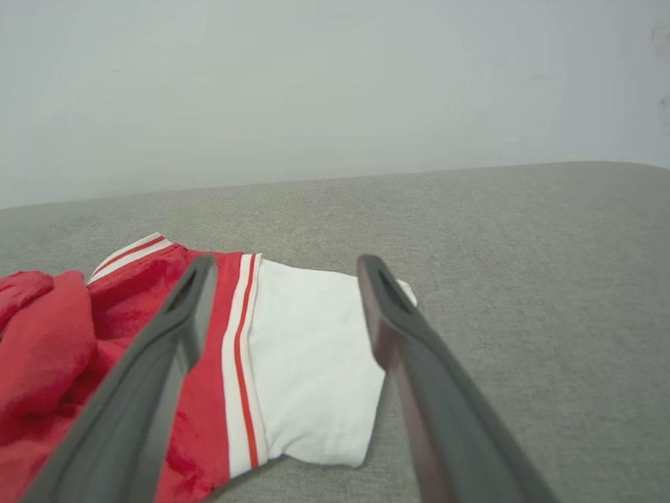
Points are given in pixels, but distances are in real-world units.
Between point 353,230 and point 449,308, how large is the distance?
117mm

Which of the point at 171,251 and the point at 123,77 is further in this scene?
the point at 123,77

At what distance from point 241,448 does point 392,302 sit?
12.9 cm

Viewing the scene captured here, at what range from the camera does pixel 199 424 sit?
0.583 ft

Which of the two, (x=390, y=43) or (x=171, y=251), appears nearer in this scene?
(x=171, y=251)

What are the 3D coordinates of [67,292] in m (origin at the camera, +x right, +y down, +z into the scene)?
(-0.177, 0.028, 0.212)

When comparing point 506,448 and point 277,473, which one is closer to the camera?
point 506,448

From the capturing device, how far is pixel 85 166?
2.063 ft

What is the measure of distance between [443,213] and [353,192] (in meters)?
0.11

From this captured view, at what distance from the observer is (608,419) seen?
188 millimetres

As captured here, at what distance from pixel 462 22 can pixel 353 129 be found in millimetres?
204

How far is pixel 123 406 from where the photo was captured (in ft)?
0.20

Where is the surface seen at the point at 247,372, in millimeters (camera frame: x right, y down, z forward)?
(-51, 71, 204)

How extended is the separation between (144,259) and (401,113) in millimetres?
463

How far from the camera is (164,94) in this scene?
0.56m

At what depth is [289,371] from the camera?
8.10 inches

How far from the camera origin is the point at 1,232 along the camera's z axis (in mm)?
399

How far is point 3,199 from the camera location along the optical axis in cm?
67.4

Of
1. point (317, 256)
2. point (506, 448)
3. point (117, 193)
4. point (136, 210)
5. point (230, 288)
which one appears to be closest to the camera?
point (506, 448)

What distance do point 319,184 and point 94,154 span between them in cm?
48.3

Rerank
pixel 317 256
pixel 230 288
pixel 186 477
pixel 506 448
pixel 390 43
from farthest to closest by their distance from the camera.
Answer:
pixel 390 43
pixel 317 256
pixel 230 288
pixel 186 477
pixel 506 448

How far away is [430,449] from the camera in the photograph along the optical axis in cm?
6.5

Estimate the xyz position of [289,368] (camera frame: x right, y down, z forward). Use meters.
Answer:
(-0.026, 0.069, 0.207)
